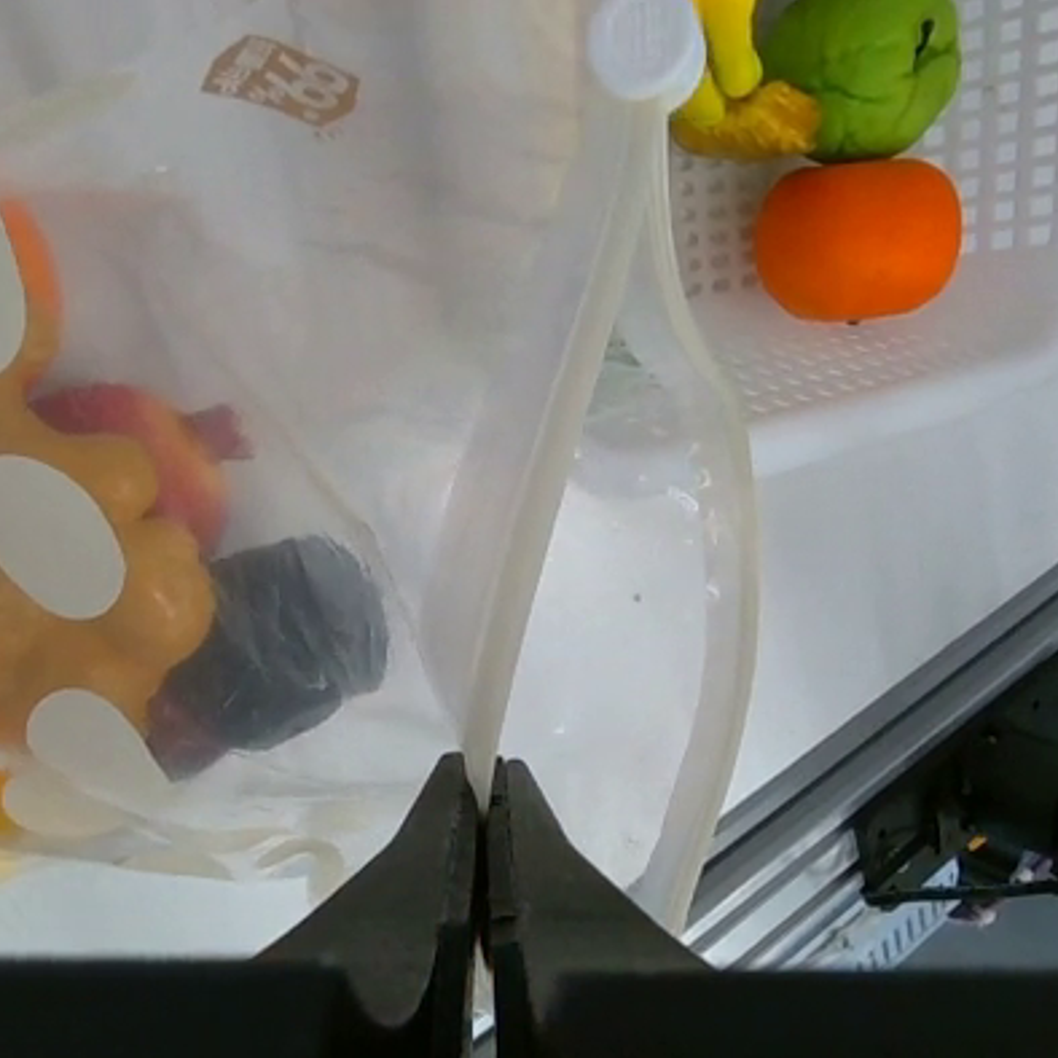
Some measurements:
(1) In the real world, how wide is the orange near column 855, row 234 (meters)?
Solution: About 0.075 m
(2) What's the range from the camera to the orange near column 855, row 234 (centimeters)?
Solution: About 37.2 cm
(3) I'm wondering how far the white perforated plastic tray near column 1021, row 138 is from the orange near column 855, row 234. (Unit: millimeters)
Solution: About 82 mm
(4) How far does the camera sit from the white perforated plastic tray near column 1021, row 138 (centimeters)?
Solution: About 38.8 cm
